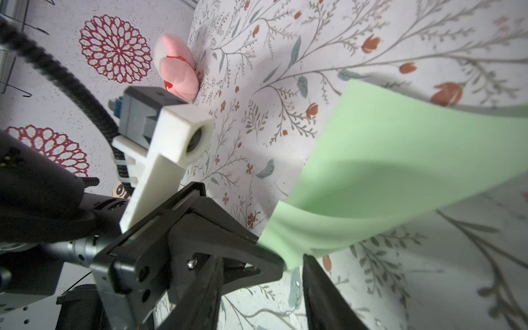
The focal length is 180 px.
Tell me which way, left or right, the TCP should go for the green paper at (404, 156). Right, judging by the image.
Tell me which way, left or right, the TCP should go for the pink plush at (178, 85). Left, judging by the image.
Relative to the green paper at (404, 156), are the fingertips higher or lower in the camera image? In the camera image, the fingertips appear lower than the green paper at (404, 156).
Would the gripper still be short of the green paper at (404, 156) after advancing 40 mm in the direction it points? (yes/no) no
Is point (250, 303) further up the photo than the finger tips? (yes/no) No.
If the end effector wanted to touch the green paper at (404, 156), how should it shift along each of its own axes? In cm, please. It's 7.3 cm to the right, 4.7 cm up and 2.2 cm forward in the gripper's frame.
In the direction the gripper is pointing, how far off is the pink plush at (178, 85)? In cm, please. Looks like 32.4 cm.
